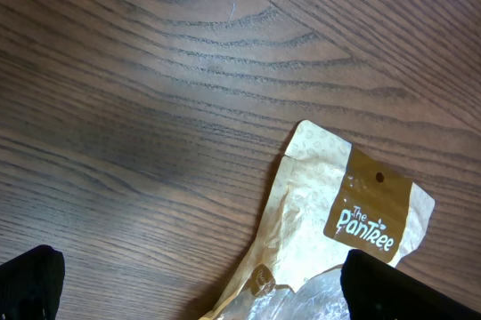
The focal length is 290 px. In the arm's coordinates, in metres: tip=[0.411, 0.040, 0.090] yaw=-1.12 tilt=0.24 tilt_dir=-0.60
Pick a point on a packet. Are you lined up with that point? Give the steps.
Packet: pixel (345, 205)
Spot straight below the gripper: (165, 163)
Error right in the picture ≈ 0.118 m
Error up in the picture ≈ -0.030 m
Picture right, in the arm's axes = (cos(yaw), sin(yaw)) = (cos(-1.12), sin(-1.12)) = (0.436, -0.900)
Picture up, in the arm's axes = (-sin(yaw), cos(yaw)) = (0.900, 0.436)
Move = error right × picture right + error up × picture up = 0.118 × (0.436, -0.900) + (-0.030) × (0.900, 0.436) = (0.024, -0.119) m
Goal = tip + move = (0.411, 0.040) + (0.024, -0.119) = (0.435, -0.079) m
Length of the move = √(0.024² + (-0.119)²) = 0.121 m
Lined up (within 0.02 m)? 0.121 ≥ 0.02, so no
